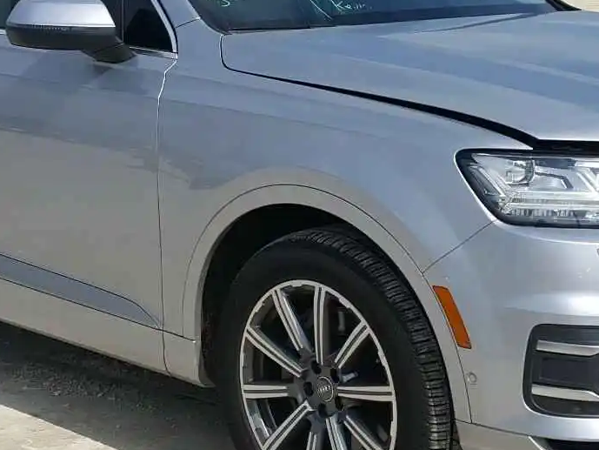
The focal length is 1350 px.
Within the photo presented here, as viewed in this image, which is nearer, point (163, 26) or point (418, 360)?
point (418, 360)

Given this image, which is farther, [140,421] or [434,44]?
[140,421]

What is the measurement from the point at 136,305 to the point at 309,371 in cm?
72

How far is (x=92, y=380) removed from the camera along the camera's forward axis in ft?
17.0

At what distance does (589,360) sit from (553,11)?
6.48 ft

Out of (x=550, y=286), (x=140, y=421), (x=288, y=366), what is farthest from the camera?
(x=140, y=421)

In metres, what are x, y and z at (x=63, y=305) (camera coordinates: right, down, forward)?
(-0.76, 0.26, 4.37)

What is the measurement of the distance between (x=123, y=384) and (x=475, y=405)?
2.19 metres

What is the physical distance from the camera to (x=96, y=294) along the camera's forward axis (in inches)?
167

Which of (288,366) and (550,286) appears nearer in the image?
(550,286)

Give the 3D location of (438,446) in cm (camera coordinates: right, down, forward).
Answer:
(35, 55, 335)

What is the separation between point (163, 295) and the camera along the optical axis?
3.99 m

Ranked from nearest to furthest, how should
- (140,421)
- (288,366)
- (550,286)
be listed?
1. (550,286)
2. (288,366)
3. (140,421)

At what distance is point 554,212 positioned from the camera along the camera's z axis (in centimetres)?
311

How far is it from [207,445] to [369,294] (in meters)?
1.34

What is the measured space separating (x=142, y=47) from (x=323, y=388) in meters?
1.19

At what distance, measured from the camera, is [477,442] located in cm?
327

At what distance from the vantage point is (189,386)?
201 inches

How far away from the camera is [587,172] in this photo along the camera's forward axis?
312cm

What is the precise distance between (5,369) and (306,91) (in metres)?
2.32

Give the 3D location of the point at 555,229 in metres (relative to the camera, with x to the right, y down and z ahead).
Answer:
(0.59, 0.01, 3.08)

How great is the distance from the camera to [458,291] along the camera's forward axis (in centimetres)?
317

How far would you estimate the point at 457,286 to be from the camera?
10.4ft
